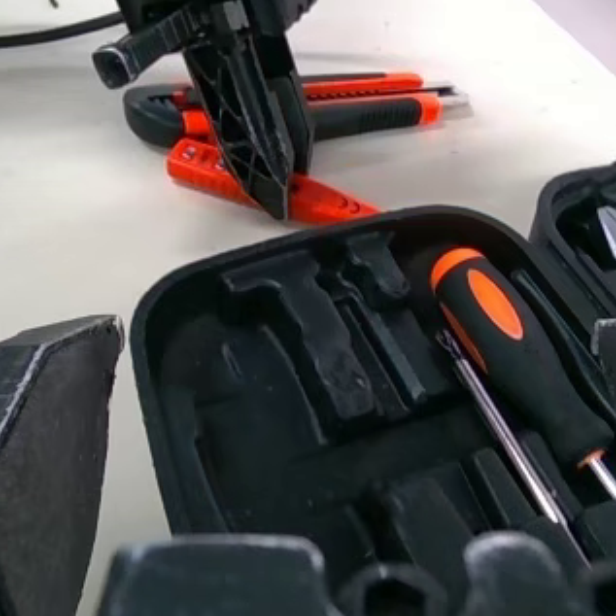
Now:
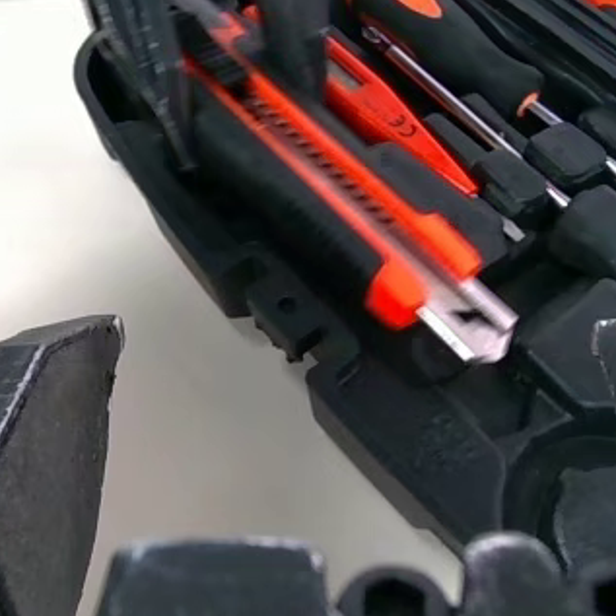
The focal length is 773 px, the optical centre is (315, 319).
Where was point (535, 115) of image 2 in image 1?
[596, 479]
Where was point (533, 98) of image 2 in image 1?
[597, 455]
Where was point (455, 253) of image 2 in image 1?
out of view
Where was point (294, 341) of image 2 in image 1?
out of view
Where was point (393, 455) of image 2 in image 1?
out of view
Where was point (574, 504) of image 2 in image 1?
out of view
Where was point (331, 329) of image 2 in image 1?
out of view
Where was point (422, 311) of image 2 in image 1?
out of view
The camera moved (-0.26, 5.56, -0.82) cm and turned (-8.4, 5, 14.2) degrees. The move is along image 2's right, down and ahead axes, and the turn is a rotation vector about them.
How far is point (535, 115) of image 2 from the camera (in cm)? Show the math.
Match in image 1: (596, 479)
Lens distortion: small
Without the rotation = (596, 479) rotated by (8.4, -5, -14.2) degrees = (535, 300)
Parallax in y = 300 - 115 = 185 px
Pixels from centre = 300 - 319 = -19 px
Depth = (focal length * move down - pixels from centre * move ahead) / parallax = (773 * 5.56 - (-19) * (-0.82)) / 185 = (4297.88 - 15.58) / 185 = 4282.3 / 185 = 23.1 cm
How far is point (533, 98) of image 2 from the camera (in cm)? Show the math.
Match in image 1: (597, 455)
Lens distortion: small
Without the rotation = (597, 455) rotated by (8.4, -5, -14.2) degrees = (531, 277)
Parallax in y = 277 - 98 = 179 px
Pixels from centre = 277 - 319 = -42 px
Depth = (focal length * move down - pixels from centre * move ahead) / parallax = (773 * 5.56 - (-42) * (-0.82)) / 179 = (4297.88 - 34.44) / 179 = 4263.44 / 179 = 23.8 cm
